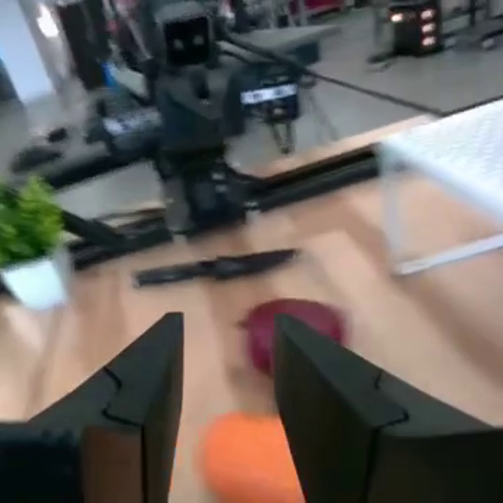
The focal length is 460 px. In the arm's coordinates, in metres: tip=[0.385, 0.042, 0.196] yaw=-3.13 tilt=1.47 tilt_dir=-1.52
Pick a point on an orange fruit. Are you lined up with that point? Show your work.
Orange fruit: at (248, 454)
Going straight down, the gripper lands: below the picture
Gap right in the picture ≈ -0.025 m
Gap up in the picture ≈ 0.094 m
Picture right, in the arm's axes = (cos(yaw), sin(yaw)) = (cos(-3.13), sin(-3.13)) = (-1.000, -0.012)
Picture up, in the arm's axes = (-sin(yaw), cos(yaw)) = (0.012, -1.000)
Move = gap right × picture right + gap up × picture up = -0.025 × (-1.000, -0.012) + 0.094 × (0.012, -1.000) = (0.026, -0.094) m
New position = tip + move = (0.385, 0.042) + (0.026, -0.094) = (0.411, -0.052) m
Distance to move = √(0.026² + (-0.094)²) = 0.098 m
Lined up (within 0.02 m)? 0.098 ≥ 0.02, so no
